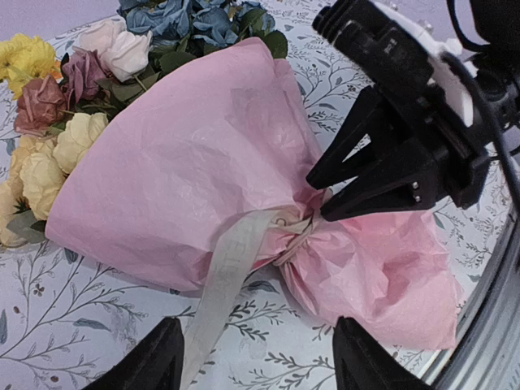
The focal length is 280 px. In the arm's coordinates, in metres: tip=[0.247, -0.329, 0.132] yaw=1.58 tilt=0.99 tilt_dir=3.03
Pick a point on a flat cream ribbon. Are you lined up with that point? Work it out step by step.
Flat cream ribbon: at (223, 269)
Going straight down, the gripper lands at: (229, 335)
Offset right in the image: about -0.011 m
Offset up in the image: about 0.039 m
Image right, in the arm's axes = (cos(yaw), sin(yaw)) = (cos(1.58), sin(1.58)) = (-0.009, 1.000)
Image up, in the arm's axes = (-sin(yaw), cos(yaw)) = (-1.000, -0.009)
Move = offset right * image right + offset up * image up = -0.011 * (-0.009, 1.000) + 0.039 * (-1.000, -0.009) = (-0.039, -0.011) m
New position = tip + move = (0.247, -0.329) + (-0.039, -0.011) = (0.208, -0.340) m
Distance to move = sqrt((-0.039)^2 + (-0.011)^2) = 0.041 m
Lined up (within 0.02 m)? 0.041 >= 0.02, so no
